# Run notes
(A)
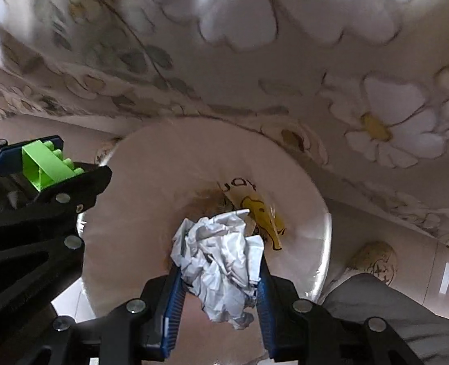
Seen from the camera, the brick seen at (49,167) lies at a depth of 11.3 centimeters.
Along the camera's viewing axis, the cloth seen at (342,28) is 5.4 centimeters out.
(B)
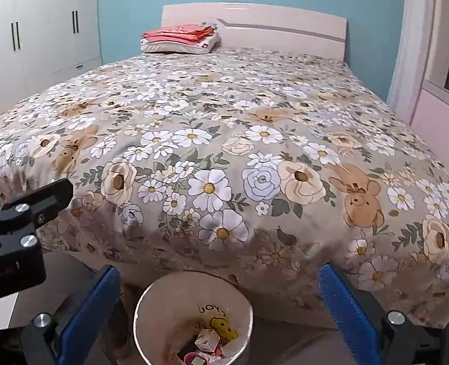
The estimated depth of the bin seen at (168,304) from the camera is 54.6 centimeters.
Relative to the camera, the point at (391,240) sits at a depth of 32.4 centimeters.
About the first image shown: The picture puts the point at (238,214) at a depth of 12.5 centimeters.
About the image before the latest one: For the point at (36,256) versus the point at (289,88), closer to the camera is the point at (36,256).
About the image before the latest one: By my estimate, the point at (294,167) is 21.1 centimeters from the camera.
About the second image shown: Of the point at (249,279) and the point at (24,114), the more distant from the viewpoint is the point at (24,114).
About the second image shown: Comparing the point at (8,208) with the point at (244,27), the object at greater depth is the point at (244,27).
